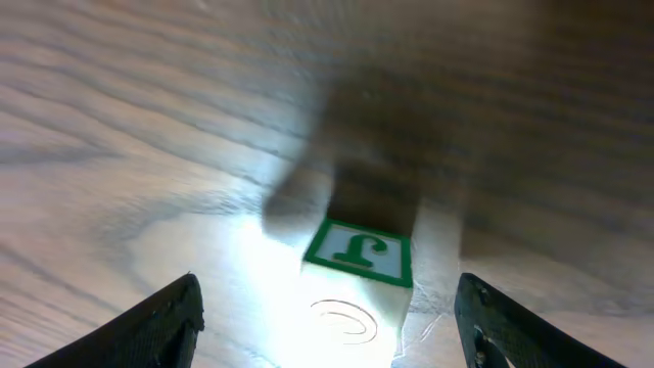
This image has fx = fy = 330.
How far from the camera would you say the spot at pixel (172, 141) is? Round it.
Looks like 12 cm.
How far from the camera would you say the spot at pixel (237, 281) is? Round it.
Looks like 13 cm.
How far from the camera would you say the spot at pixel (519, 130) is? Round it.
Looks like 9 cm.
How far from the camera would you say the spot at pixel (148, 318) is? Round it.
Looks like 7 cm.
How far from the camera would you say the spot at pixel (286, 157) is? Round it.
Looks like 11 cm.
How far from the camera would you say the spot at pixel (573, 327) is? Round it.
Looks like 11 cm.
